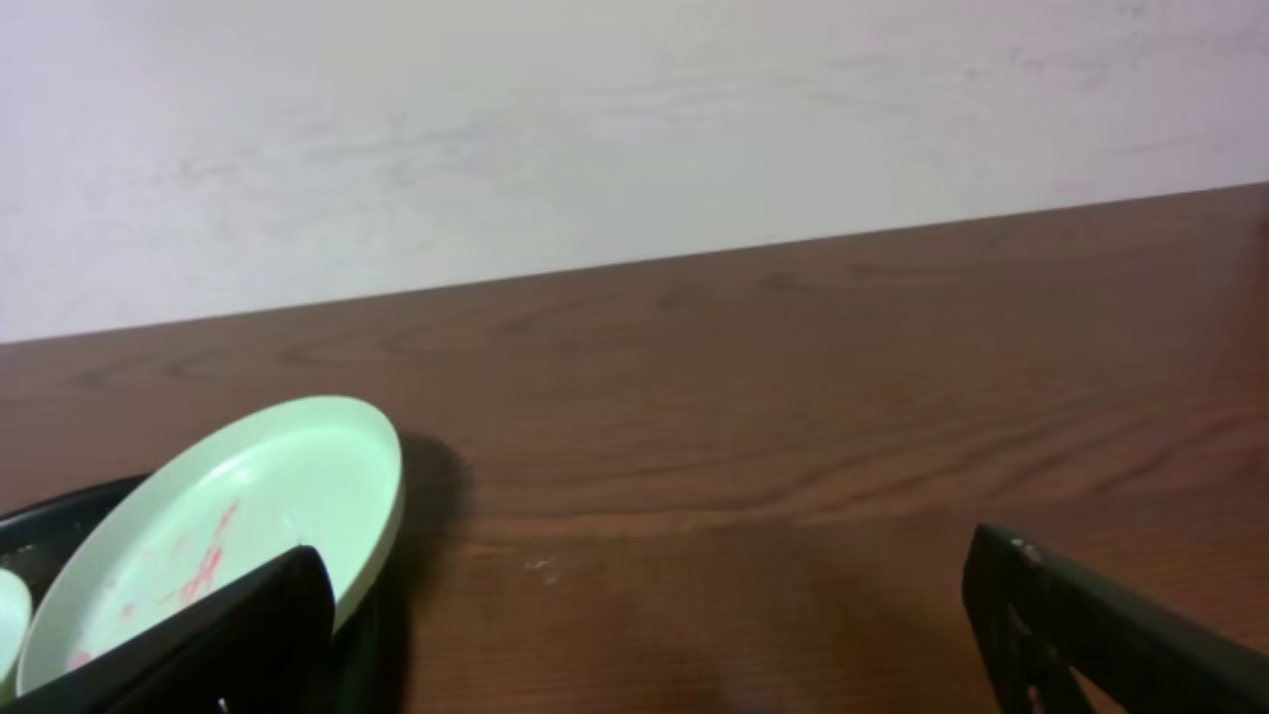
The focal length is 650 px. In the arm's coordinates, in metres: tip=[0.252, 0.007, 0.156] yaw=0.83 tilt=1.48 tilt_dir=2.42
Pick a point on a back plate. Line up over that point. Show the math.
Back plate: at (221, 518)
Going straight down, the gripper lands: below the picture
Gap right in the picture ≈ -0.245 m
Gap up in the picture ≈ 0.189 m
Picture right, in the arm's axes = (cos(yaw), sin(yaw)) = (cos(0.83), sin(0.83)) = (0.675, 0.738)
Picture up, in the arm's axes = (-sin(yaw), cos(yaw)) = (-0.738, 0.675)
Move = gap right × picture right + gap up × picture up = -0.245 × (0.675, 0.738) + 0.189 × (-0.738, 0.675) = (-0.305, -0.053) m
New position = tip + move = (0.252, 0.007) + (-0.305, -0.053) = (-0.053, -0.046) m
Distance to move = √((-0.305)² + (-0.053)²) = 0.310 m
Lined up to begin with (within 0.02 m)? 0.310 ≥ 0.02, so no
